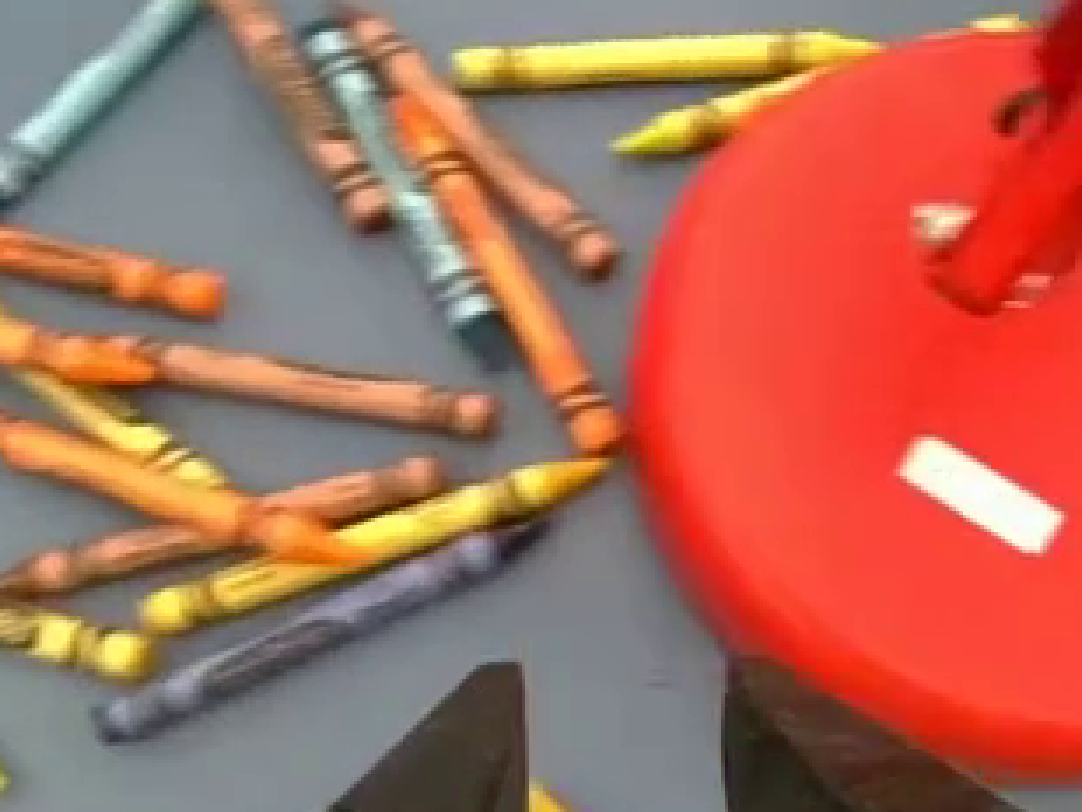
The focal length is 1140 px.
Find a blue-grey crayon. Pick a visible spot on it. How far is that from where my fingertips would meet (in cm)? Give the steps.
Where the fingertips would meet: pixel (629, 734), depth ≈ 10.9 cm
Blue-grey crayon: pixel (481, 554), depth ≈ 21.6 cm
Ahead = object depth - fingertip depth = 21.6 - 10.9 = 10.7 cm
Right of the fingertips ≈ -1.8 cm
Down from the fingertips ≈ -1.6 cm
Straight-line distance = √(ahead² + right² + down²) = √(10.7² + (-1.8)² + (-1.6)²) = 11.0 cm
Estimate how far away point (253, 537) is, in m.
0.21
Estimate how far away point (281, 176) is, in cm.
24.7
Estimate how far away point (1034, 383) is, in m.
0.20
